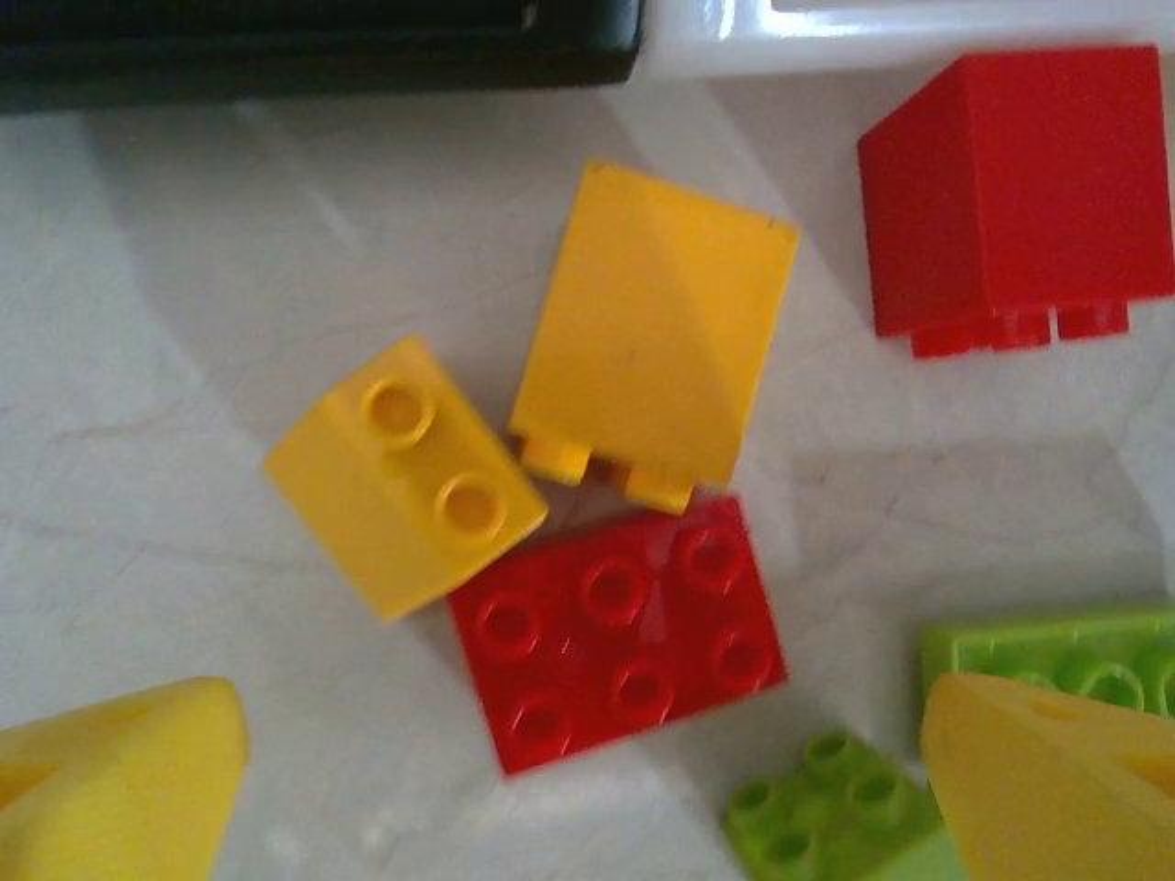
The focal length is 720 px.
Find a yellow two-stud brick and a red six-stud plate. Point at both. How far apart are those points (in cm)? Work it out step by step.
Yellow two-stud brick: pixel (406, 478), depth ≈ 9.7 cm
Red six-stud plate: pixel (615, 634), depth ≈ 10.9 cm
Gap across the image ≈ 3.8 cm
Depth gap = 10.9 − 9.7 = 1.2 cm
Total distance = √(gap across the image² + depth gap²) = √(3.8² + 1.2²) = 4.0 cm
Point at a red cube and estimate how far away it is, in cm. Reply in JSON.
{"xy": [1019, 193], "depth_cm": 10.5}
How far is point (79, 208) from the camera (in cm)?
11.9
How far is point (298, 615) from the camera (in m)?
0.124
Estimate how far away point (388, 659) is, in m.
0.125
